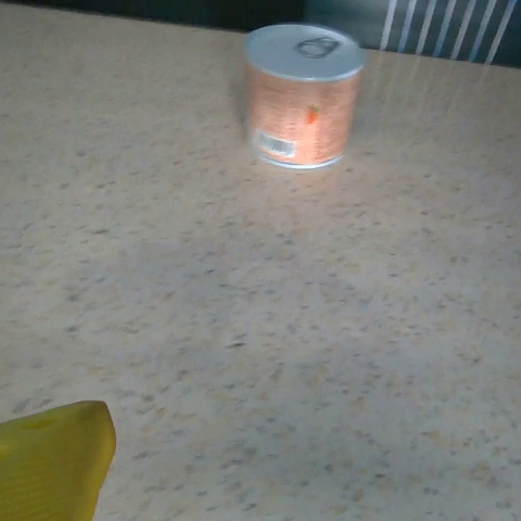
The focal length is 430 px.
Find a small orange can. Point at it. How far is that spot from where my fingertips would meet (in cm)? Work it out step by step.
Where the fingertips would meet: at (322, 422), depth: about 9.3 cm
Small orange can: at (302, 97), depth: about 24.8 cm
Forward = object depth - fingertip depth = 24.8 - 9.3 = 15.5 cm
Right of the fingertips: about -1.0 cm
Down from the fingertips: about -13.3 cm
Straight-line distance = sqrt(forward^2 + right^2 + down^2) = sqrt(15.5^2 + (-1.0)^2 + (-13.3)^2) = 20.4 cm
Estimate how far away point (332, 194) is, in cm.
27.2
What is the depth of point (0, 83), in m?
0.312
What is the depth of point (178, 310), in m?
0.202
